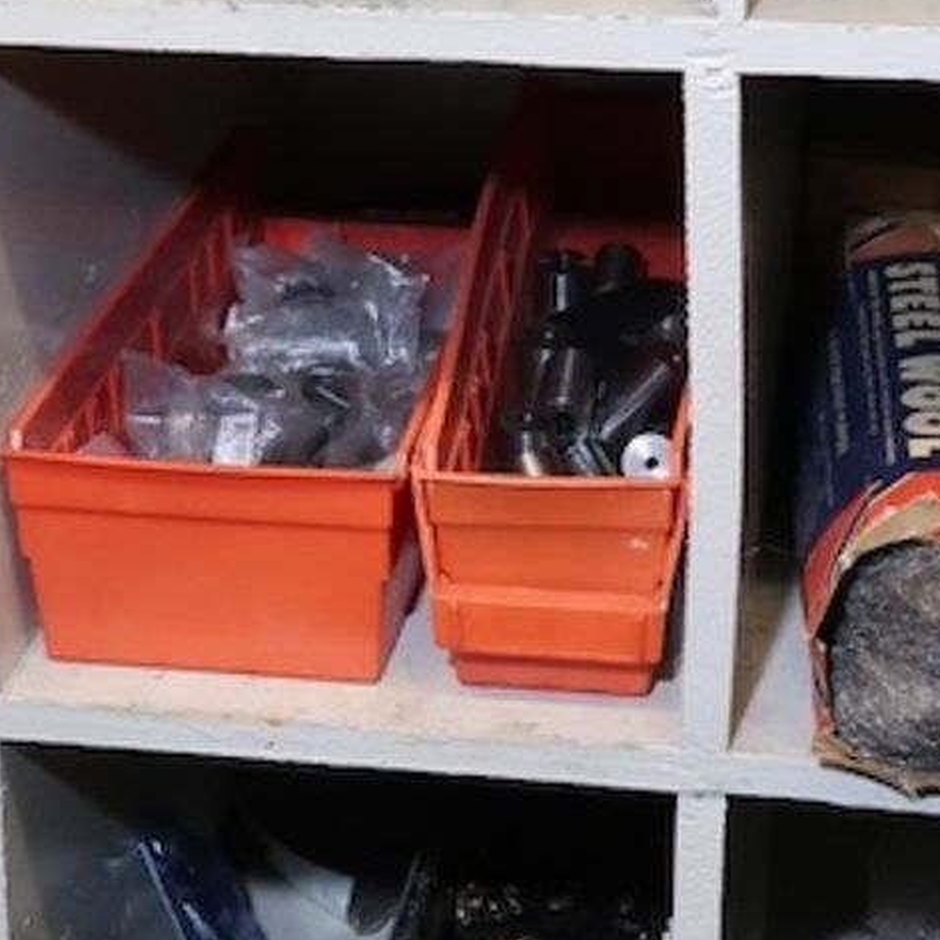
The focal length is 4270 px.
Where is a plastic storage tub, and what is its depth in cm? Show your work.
Pixel: (503, 521)
Opposite edges: (535, 689), (581, 100)
Apparent size = sqrt((581 - 535)^2 + (689 - 100)^2) = 591 px
Physical size: about 29.5 cm
Depth = focal length * physical size / apparent size = 4270 * 29.5 / 591 = 213.1 cm
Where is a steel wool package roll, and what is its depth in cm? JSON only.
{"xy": [927, 517], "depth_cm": 200.2}
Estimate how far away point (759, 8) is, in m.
1.958
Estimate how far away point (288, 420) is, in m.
2.263
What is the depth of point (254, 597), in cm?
215.3
